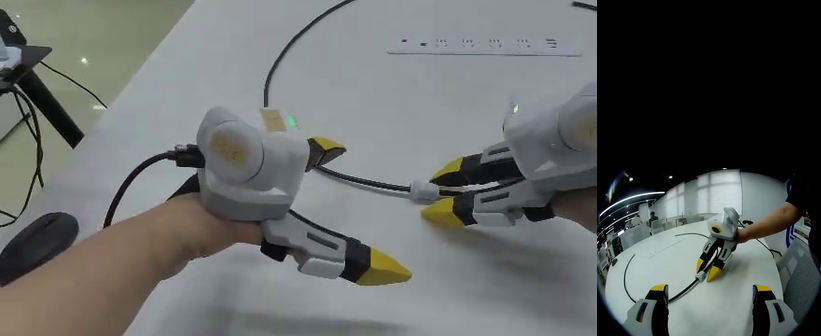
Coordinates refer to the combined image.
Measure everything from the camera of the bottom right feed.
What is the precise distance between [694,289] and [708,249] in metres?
0.12

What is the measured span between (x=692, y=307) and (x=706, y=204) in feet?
9.67

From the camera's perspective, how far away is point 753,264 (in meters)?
0.26

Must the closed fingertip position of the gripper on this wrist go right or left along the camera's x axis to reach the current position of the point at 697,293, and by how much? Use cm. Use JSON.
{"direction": "left", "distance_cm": 3.5}

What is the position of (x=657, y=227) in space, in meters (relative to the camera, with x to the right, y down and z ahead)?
(-1.964, -0.957, 2.138)

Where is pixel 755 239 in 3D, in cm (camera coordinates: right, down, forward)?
(37.5, -11.0, 52.2)

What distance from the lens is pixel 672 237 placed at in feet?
1.94

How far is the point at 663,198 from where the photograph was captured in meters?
3.00

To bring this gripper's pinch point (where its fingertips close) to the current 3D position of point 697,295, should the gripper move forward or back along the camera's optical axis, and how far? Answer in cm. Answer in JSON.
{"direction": "forward", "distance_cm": 4.6}

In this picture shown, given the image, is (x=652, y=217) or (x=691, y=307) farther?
(x=652, y=217)

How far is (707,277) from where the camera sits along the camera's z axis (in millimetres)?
218

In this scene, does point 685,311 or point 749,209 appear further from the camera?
point 749,209

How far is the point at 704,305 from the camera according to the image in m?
0.14

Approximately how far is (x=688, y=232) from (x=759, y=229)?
0.64m

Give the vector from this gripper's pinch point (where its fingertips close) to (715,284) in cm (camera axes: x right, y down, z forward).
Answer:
(1.2, 2.9, 7.9)

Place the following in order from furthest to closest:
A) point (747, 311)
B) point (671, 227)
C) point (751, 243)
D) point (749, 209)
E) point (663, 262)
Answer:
point (671, 227) > point (749, 209) > point (751, 243) > point (663, 262) > point (747, 311)

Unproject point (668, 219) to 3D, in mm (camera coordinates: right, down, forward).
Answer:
(-2467, -1991, 3554)

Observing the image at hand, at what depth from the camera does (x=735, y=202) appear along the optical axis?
1902 millimetres

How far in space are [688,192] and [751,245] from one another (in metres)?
3.40

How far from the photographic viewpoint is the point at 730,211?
6.15 inches

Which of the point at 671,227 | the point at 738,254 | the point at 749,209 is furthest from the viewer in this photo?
the point at 671,227

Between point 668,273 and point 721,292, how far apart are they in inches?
7.45

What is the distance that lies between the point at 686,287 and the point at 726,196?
2.69m

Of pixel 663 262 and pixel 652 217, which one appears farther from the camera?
pixel 652 217

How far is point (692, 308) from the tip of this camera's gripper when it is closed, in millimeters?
81

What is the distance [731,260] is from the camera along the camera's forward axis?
29.2 centimetres

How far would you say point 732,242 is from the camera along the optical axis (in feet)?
0.66
